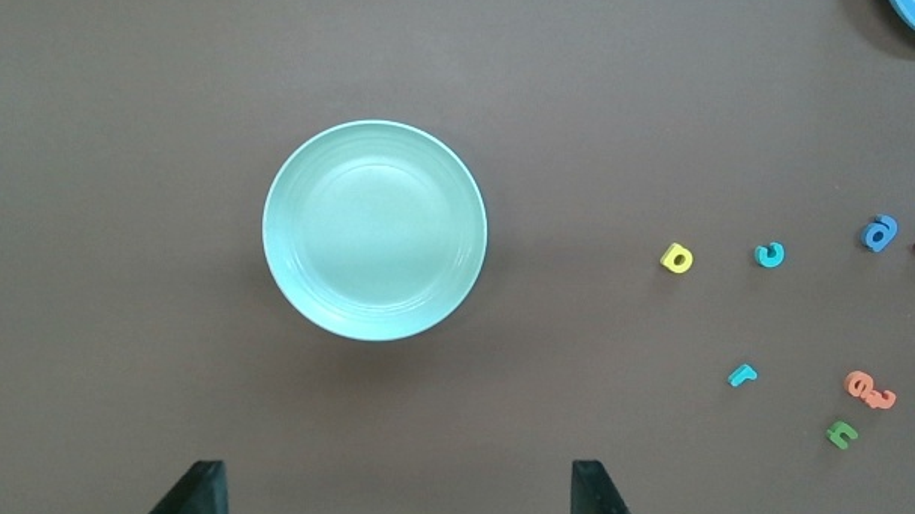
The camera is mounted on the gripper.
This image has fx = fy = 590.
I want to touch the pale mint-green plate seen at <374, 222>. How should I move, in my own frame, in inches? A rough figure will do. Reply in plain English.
2 inches left, 2 inches up and 15 inches forward in the hand's frame.
